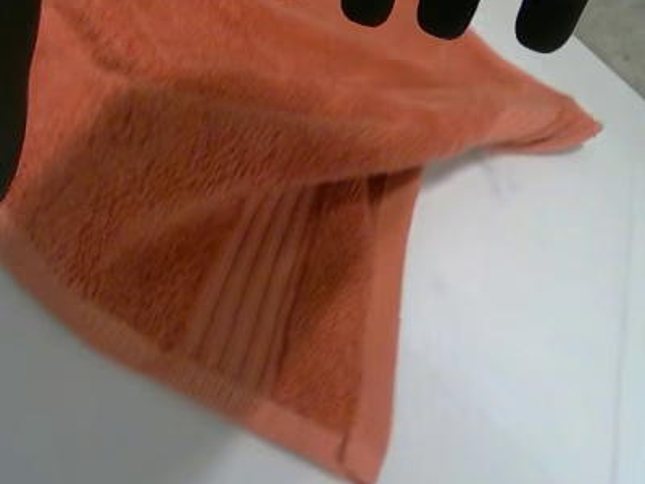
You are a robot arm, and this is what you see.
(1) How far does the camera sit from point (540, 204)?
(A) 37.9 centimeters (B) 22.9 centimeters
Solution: A
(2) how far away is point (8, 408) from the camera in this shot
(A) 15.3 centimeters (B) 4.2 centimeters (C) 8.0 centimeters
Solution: A
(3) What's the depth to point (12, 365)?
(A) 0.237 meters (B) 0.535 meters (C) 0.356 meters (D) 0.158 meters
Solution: D
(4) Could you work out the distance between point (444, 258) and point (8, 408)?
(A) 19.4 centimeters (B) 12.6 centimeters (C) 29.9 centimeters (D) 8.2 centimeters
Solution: A
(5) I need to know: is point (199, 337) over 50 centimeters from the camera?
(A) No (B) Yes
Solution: A
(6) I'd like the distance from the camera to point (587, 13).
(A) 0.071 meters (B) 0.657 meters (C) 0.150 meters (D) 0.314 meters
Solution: B
